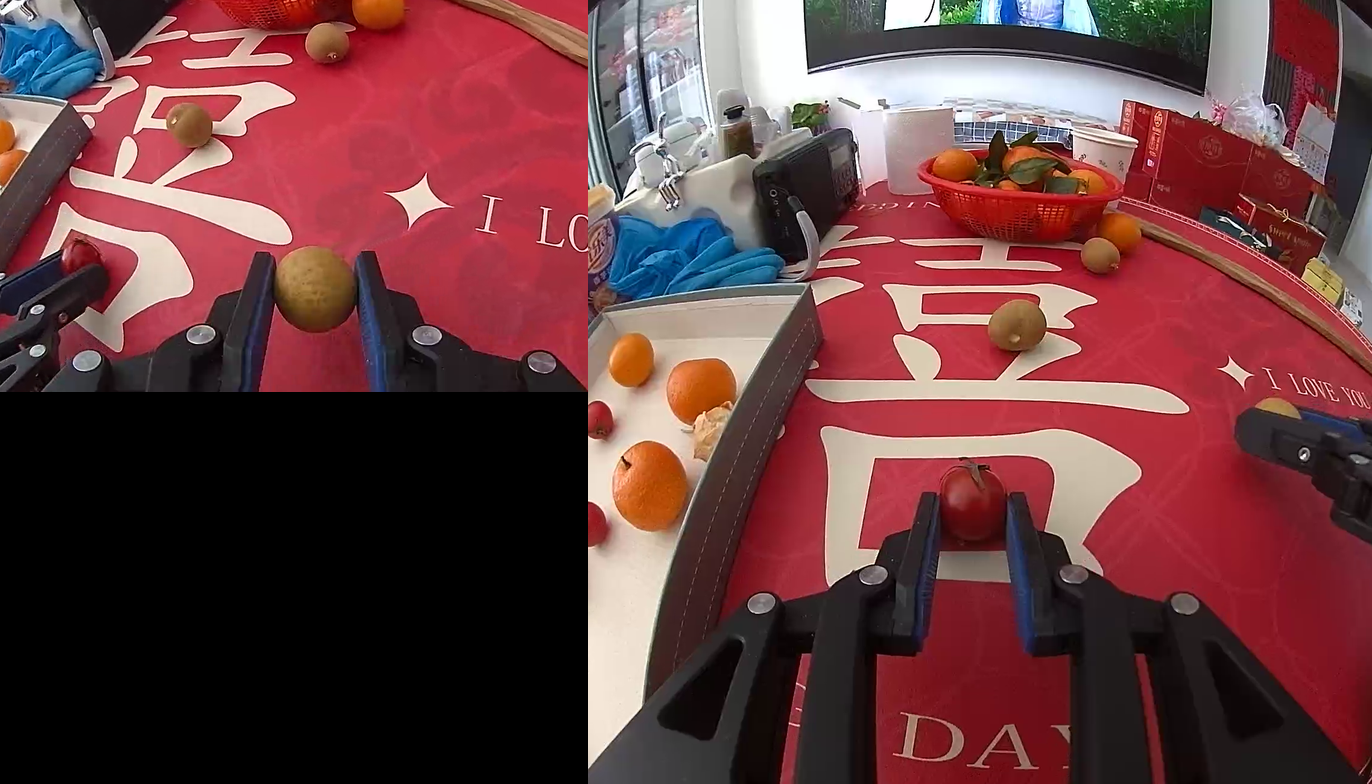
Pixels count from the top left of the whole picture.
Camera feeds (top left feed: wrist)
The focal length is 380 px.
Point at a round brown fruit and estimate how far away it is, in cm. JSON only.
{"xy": [314, 287], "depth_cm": 10.3}
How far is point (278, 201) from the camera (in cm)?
17.9
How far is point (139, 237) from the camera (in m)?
0.185
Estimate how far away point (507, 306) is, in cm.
12.3
